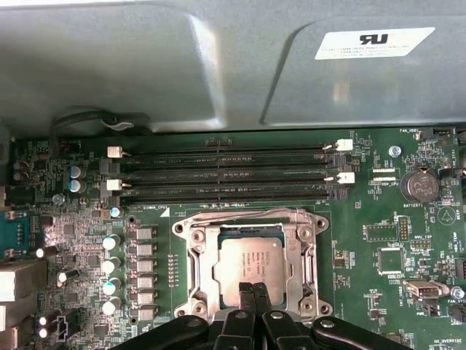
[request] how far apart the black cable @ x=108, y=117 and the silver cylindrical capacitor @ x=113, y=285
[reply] approximately 0.10 metres
